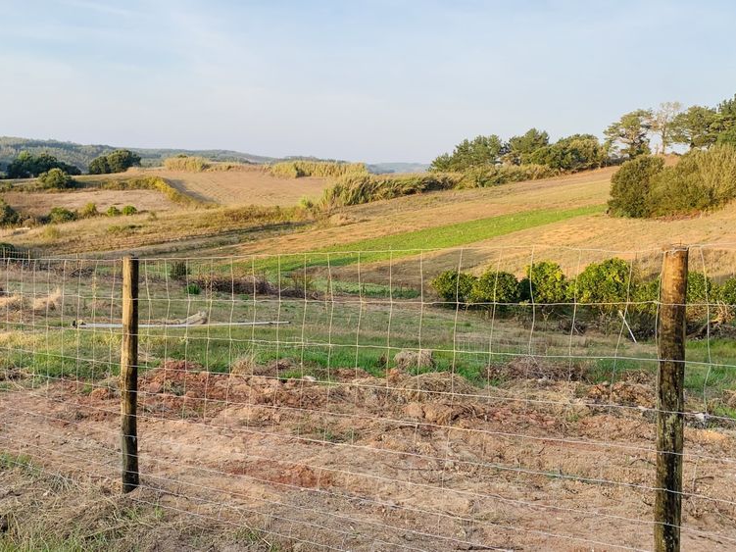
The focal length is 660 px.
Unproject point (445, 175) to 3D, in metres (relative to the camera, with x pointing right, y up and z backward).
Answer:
(6.83, 8.87, -59.19)

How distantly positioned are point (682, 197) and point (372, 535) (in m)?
32.8

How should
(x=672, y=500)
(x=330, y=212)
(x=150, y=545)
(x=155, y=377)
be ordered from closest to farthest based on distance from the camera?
(x=672, y=500) → (x=150, y=545) → (x=155, y=377) → (x=330, y=212)

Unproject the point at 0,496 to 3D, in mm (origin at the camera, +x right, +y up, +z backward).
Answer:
(-2626, -1576, -4591)

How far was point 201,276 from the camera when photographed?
77.2 ft

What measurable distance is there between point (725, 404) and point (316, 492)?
5.78 m

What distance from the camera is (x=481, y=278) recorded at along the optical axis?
1826cm

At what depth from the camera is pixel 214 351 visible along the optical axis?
35.2 ft

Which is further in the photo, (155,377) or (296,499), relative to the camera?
(155,377)

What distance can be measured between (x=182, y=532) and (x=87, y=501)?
0.77 m

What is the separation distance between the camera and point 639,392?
8.41 meters

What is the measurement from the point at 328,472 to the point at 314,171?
62.8m

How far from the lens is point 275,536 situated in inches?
165

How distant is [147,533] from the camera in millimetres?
4124

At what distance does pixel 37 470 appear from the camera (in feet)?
16.5

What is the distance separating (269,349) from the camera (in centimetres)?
1092

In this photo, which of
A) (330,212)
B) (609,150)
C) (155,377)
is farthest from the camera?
(609,150)

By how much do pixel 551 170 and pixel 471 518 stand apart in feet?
208

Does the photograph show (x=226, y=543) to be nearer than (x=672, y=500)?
No

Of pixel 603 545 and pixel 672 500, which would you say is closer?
pixel 672 500

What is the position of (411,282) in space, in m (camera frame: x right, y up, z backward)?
(1.57, -0.25, -24.53)

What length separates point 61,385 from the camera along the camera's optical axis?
7812 mm

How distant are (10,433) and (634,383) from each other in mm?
7536
